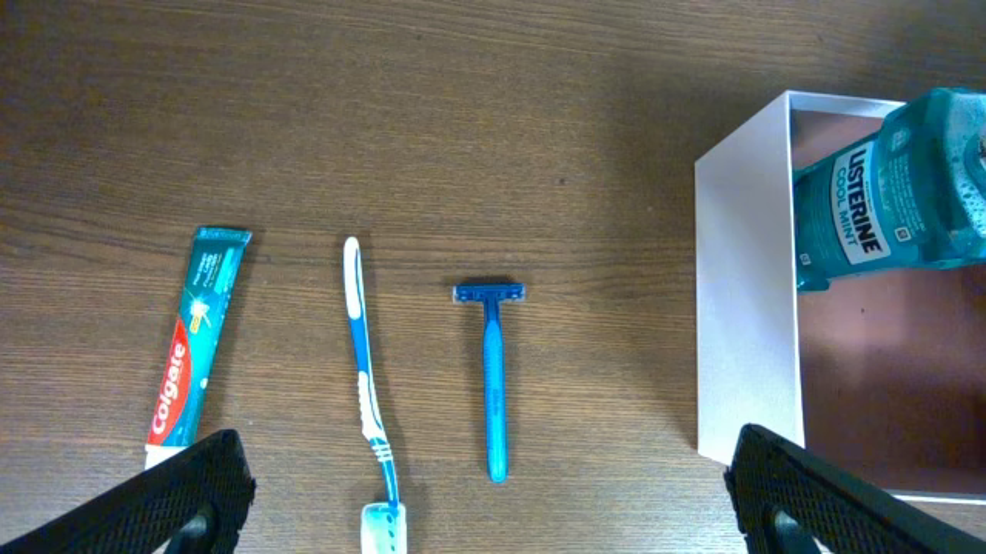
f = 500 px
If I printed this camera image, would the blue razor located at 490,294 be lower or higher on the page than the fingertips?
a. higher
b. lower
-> a. higher
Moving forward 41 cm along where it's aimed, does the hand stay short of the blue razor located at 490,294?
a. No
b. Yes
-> a. No
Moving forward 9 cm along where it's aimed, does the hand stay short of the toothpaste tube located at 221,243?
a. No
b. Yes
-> b. Yes
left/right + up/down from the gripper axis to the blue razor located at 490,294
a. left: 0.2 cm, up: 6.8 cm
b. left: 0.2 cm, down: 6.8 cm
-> b. left: 0.2 cm, down: 6.8 cm
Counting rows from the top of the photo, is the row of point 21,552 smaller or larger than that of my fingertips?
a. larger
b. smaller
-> a. larger
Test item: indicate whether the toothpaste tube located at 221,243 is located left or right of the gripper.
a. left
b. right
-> a. left
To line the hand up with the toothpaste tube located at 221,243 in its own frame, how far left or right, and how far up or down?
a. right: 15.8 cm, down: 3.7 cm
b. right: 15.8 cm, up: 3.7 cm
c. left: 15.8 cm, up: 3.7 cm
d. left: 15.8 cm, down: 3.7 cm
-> d. left: 15.8 cm, down: 3.7 cm
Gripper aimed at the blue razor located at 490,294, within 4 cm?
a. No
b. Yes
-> a. No
